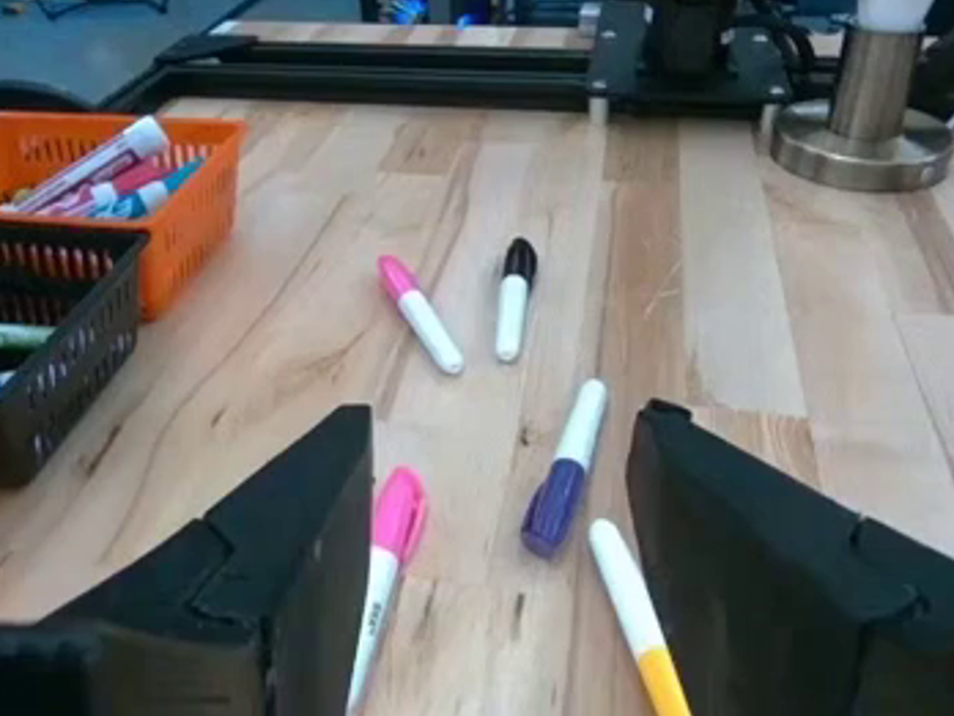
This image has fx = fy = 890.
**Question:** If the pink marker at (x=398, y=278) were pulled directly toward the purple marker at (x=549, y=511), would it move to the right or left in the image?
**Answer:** Right

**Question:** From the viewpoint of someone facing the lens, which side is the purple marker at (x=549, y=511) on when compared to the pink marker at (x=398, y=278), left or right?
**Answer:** Left

